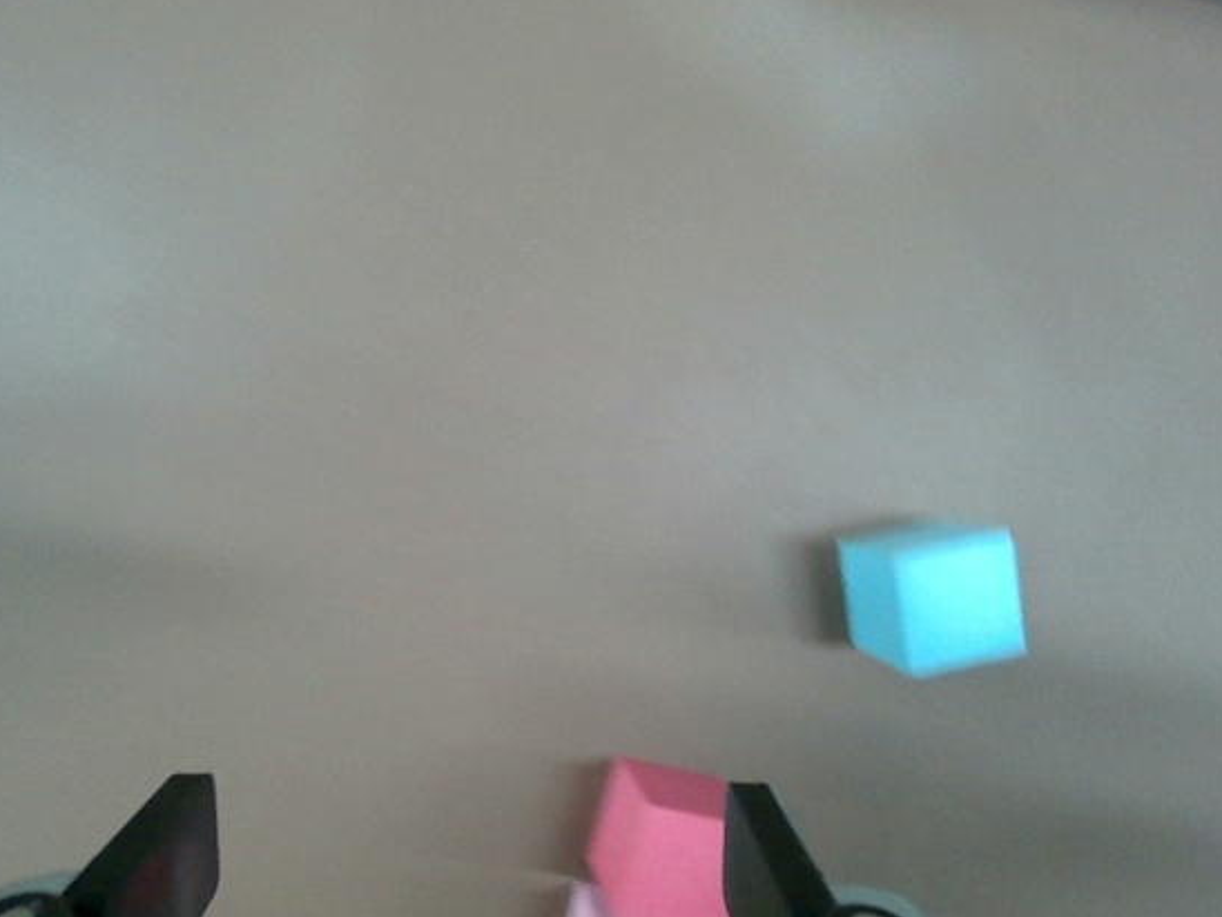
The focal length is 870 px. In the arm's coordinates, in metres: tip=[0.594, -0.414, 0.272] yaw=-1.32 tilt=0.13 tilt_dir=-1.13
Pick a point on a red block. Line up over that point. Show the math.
Red block: at (665, 848)
Going straight down, the gripper lands at: (440, 589)
Gap right in the picture ≈ 0.098 m
Gap up in the picture ≈ -0.114 m
Picture right, in the arm's axes = (cos(yaw), sin(yaw)) = (cos(-1.32), sin(-1.32)) = (0.248, -0.969)
Picture up, in the arm's axes = (-sin(yaw), cos(yaw)) = (0.969, 0.248)
Move = gap right × picture right + gap up × picture up = 0.098 × (0.248, -0.969) + (-0.114) × (0.969, 0.248) = (-0.086, -0.123) m
Target = tip + move = (0.594, -0.414) + (-0.086, -0.123) = (0.508, -0.537) m
Distance to move = √((-0.086)² + (-0.123)²) = 0.150 m
Lined up to begin with (within 0.02 m)? 0.150 ≥ 0.02, so no
